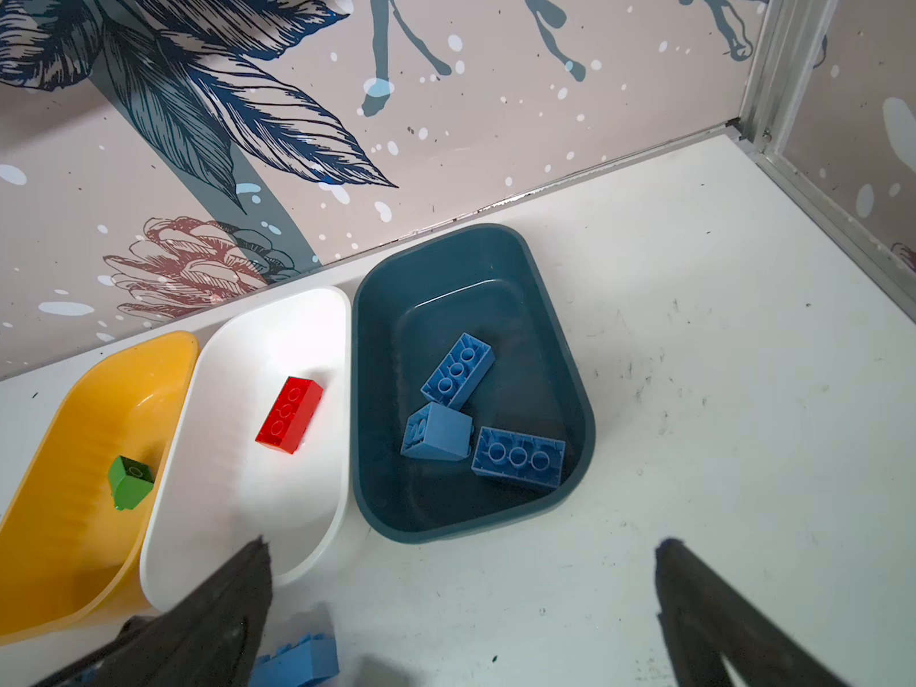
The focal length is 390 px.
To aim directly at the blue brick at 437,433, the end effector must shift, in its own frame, down.
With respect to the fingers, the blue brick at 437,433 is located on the left.
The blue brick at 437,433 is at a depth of 0.29 m.
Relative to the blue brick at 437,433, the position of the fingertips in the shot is lower.
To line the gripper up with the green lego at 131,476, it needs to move 0.31 m to the left.
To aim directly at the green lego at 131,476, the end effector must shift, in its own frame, down.
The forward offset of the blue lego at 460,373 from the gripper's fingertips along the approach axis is 0.23 m.
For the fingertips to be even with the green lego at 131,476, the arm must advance 0.21 m.
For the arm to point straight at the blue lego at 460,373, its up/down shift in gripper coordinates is 0.09 m down.
